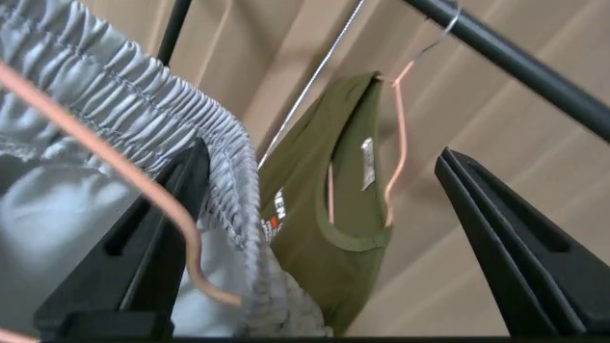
[request] For my depth test, please say which of the surface at (455, 113) and the surface at (404, 267) is the farther object. Return JSON.
[reply] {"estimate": "surface at (404, 267)"}
[request] Tell me the distance from the viewpoint to the surface at (389, 70). Measure in millimetres. Return JSON.
[reply] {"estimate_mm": 482}
[request] Which is nearest the camera out of the surface at (427, 169) and the surface at (164, 13)? Return JSON.
[reply] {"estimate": "surface at (427, 169)"}
[request] Give me the range from the camera to the surface at (576, 53). Measure in millimetres. Return JSON.
[reply] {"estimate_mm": 377}
[request] The surface at (454, 106) — depth? Measure in millimetres. Return JSON.
[reply] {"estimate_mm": 462}
[request] If I drew a straight line from the surface at (455, 113) to the surface at (404, 267), how long would it be? Measure in millimetres. Return JSON.
[reply] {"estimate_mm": 317}
